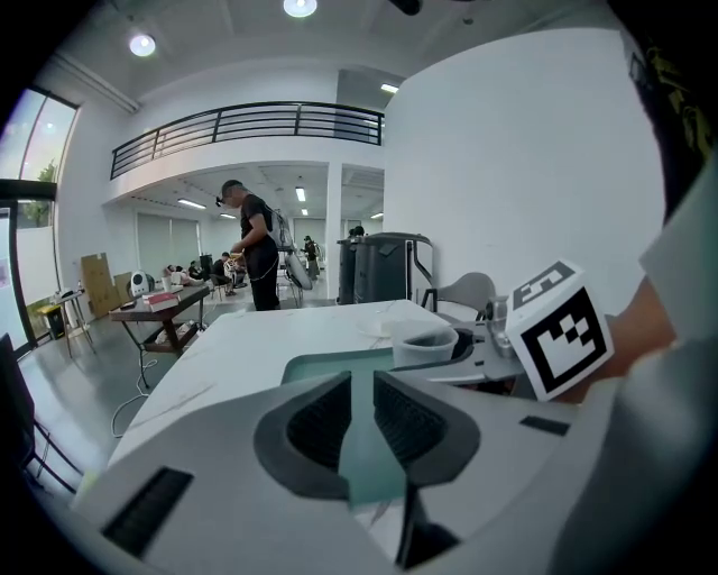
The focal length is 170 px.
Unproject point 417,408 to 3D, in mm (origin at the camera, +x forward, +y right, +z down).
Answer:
(72, 29, 60)

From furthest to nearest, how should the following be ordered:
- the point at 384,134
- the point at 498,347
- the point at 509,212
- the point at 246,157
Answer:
the point at 384,134 → the point at 246,157 → the point at 509,212 → the point at 498,347

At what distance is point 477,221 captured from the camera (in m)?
1.156

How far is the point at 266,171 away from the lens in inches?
108.10

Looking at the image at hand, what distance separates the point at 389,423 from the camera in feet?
0.262

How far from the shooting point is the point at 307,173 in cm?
311.8

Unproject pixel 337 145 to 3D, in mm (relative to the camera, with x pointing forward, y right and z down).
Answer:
(2323, -370, -2401)

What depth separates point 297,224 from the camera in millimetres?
4909

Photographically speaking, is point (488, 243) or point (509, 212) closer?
point (509, 212)

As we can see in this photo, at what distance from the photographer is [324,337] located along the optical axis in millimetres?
403

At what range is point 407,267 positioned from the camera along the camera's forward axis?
4.548ft

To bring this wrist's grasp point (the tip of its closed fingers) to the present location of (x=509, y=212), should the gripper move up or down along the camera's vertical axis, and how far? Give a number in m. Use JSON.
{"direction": "up", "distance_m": 0.584}

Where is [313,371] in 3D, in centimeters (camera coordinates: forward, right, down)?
(28.3, -8.3, 15.0)

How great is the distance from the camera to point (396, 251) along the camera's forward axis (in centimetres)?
133.0

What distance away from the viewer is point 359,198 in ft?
14.475

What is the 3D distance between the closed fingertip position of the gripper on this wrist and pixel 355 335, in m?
0.315

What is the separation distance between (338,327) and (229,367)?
0.277 metres

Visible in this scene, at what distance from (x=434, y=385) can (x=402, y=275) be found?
4.473 feet

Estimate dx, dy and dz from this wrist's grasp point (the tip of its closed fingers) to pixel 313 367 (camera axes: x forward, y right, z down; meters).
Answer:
(0.182, -0.093, 0.094)

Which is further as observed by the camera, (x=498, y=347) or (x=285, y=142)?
(x=285, y=142)

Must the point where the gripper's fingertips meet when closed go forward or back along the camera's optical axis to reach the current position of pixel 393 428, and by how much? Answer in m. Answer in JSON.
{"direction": "back", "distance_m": 0.033}

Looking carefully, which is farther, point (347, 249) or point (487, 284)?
point (347, 249)

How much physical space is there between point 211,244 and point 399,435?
6.868 metres

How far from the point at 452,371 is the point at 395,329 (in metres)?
0.084

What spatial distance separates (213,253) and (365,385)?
6.690 metres

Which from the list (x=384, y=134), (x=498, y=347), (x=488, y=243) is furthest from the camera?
(x=384, y=134)

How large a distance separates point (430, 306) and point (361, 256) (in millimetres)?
744
